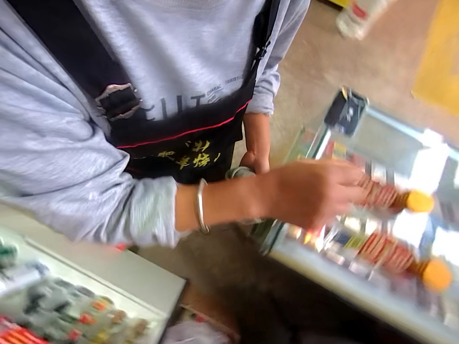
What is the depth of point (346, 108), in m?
0.562
